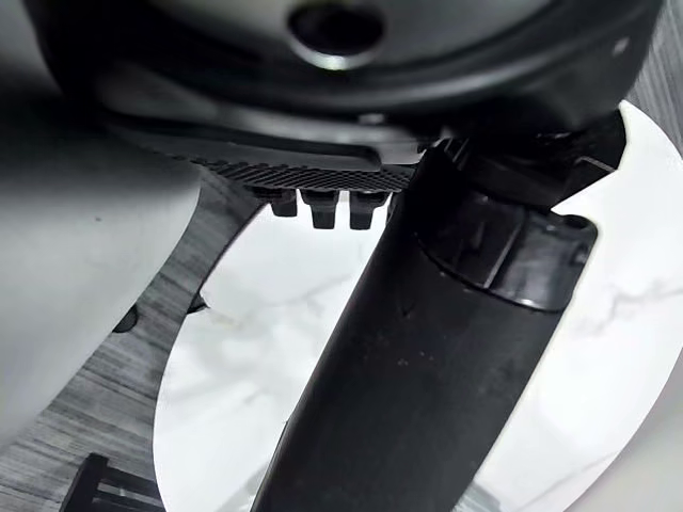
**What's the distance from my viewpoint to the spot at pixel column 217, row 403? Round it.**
approximately 0.30 m

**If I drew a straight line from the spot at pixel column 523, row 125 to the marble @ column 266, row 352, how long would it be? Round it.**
approximately 0.29 m

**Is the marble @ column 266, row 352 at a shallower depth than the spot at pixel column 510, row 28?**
no

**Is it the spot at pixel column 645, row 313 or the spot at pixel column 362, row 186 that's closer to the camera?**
the spot at pixel column 362, row 186

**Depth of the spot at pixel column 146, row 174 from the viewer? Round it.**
approximately 0.14 m

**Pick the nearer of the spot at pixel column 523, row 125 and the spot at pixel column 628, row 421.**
the spot at pixel column 523, row 125

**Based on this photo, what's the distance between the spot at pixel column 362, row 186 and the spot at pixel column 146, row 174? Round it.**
approximately 0.11 m

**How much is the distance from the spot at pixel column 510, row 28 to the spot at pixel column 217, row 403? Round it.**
approximately 0.34 m

